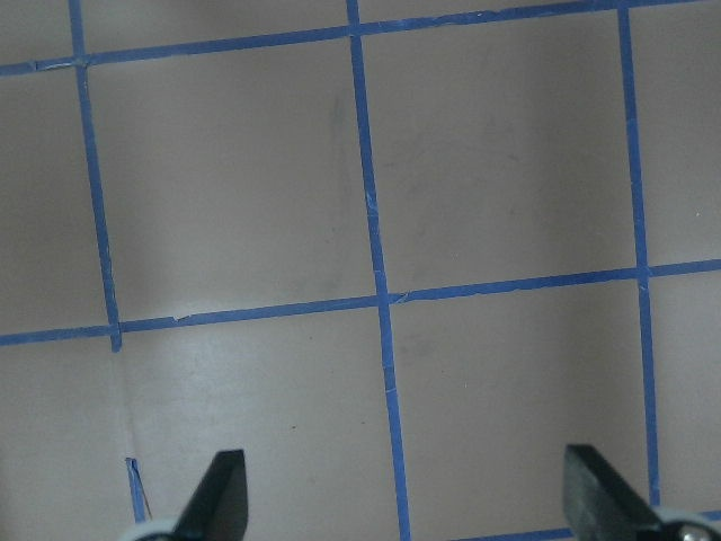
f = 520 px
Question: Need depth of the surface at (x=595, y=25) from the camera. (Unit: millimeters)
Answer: 460

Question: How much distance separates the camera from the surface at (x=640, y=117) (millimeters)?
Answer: 467

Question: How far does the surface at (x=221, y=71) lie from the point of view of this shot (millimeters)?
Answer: 461

